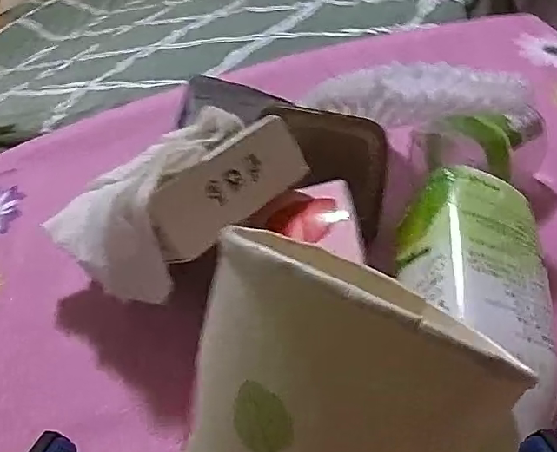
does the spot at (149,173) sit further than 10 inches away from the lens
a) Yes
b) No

b

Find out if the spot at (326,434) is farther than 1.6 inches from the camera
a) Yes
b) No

a

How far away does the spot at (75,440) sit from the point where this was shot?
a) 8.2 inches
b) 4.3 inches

a

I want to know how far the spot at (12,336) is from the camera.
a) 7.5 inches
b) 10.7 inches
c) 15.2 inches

b

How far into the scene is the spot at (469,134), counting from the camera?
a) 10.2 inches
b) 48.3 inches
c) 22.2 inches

a

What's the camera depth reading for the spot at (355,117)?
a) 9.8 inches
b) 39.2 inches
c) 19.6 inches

a

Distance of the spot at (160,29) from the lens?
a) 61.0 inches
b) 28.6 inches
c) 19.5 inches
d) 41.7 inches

a

